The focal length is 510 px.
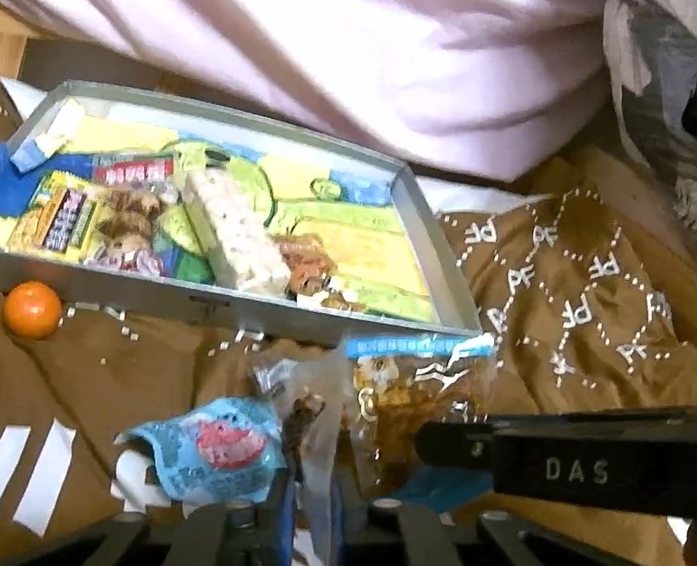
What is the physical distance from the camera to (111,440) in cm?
20.0

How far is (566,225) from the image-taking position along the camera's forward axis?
52.5 centimetres

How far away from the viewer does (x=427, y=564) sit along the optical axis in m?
0.072

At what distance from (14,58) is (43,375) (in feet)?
1.198

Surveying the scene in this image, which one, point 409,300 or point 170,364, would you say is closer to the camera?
point 170,364

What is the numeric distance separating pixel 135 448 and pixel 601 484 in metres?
0.184

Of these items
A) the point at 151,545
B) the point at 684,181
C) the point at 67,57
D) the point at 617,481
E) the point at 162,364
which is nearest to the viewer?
the point at 151,545

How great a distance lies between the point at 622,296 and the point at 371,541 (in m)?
0.450

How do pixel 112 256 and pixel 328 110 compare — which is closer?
pixel 112 256

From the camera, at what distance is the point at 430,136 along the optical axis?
577mm

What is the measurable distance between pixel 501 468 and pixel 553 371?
27.8 centimetres

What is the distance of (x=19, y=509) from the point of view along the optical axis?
14.1 cm

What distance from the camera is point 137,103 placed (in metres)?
0.440

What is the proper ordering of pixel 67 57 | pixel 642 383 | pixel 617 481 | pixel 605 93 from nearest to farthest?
pixel 617 481, pixel 642 383, pixel 67 57, pixel 605 93

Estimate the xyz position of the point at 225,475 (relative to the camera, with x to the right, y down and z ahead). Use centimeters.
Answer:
(-5.4, 8.3, 20.6)

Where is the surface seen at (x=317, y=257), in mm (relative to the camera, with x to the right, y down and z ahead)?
(-23, -20, 390)

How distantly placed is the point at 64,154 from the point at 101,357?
221 mm

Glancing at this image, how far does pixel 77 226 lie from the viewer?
0.994ft

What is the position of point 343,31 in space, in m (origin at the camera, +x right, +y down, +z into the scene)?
(-0.001, -0.273, 0.503)

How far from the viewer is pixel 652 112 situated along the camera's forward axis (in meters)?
0.509

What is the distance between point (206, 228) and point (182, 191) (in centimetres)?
7.1

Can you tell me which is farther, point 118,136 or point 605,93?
point 605,93

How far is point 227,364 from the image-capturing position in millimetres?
281
